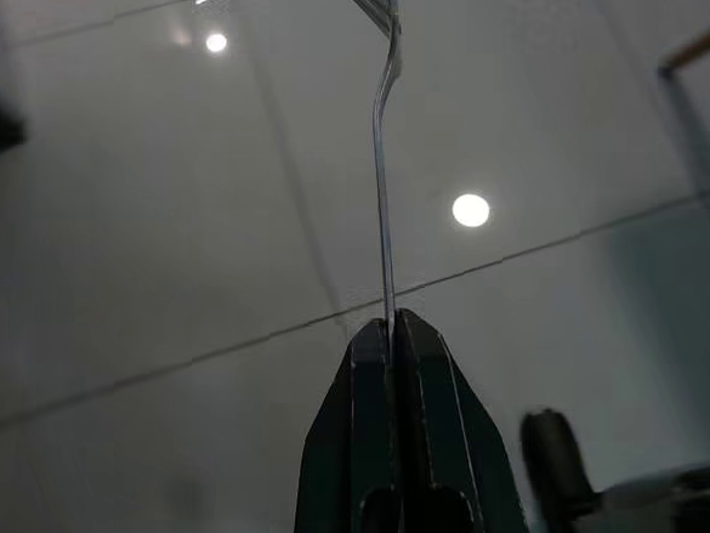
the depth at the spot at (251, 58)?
approximately 81.5 cm

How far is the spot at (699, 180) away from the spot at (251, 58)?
approximately 76.8 cm

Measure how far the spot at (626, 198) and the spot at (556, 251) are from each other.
approximately 16.7 cm

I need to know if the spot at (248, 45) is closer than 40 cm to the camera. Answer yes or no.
no

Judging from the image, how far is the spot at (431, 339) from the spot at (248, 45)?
approximately 84.7 cm

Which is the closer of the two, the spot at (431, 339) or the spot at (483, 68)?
the spot at (431, 339)

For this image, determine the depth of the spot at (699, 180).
approximately 81.9 cm

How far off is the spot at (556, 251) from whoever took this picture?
approximately 75.2 cm

